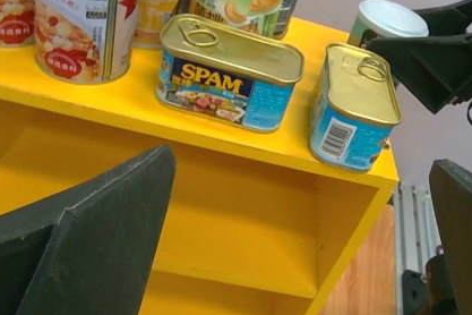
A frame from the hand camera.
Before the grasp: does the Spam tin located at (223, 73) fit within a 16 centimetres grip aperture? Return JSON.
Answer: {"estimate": true}
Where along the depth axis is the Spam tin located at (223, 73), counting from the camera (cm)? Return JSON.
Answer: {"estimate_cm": 30}
